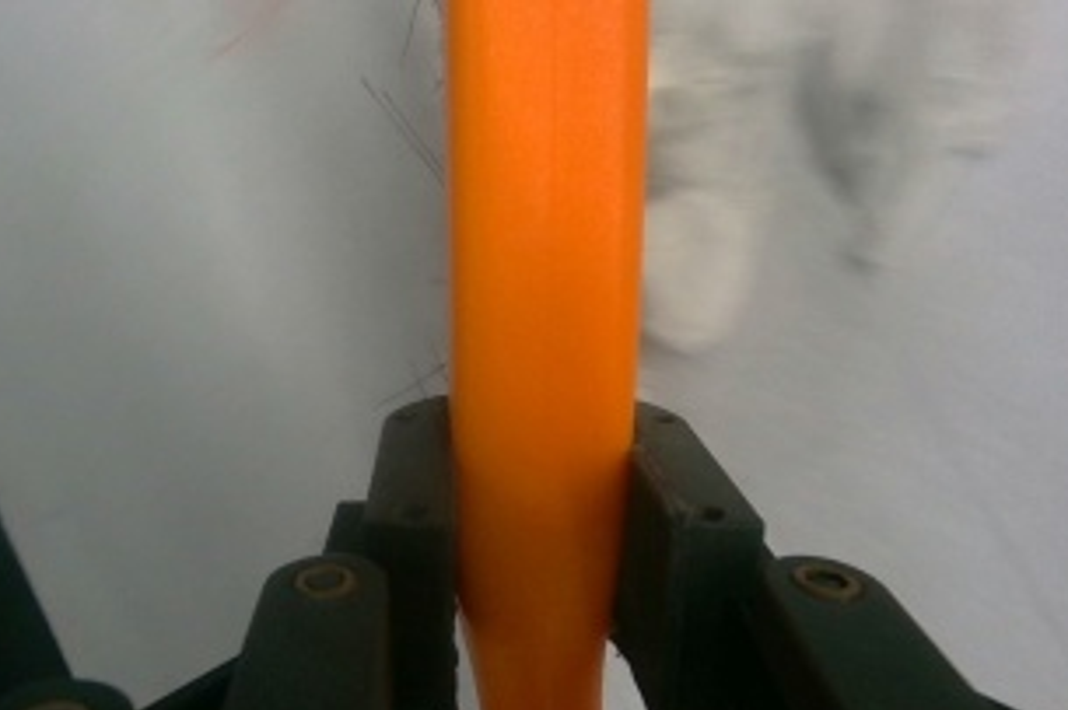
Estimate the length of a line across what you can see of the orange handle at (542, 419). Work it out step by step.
True size ≈ 2.1 cm
Edges: (453, 419), (632, 419)
Size in the image = 632 - 453 = 179 px
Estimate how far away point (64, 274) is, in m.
0.18
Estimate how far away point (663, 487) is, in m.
0.08
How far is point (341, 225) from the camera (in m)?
0.18
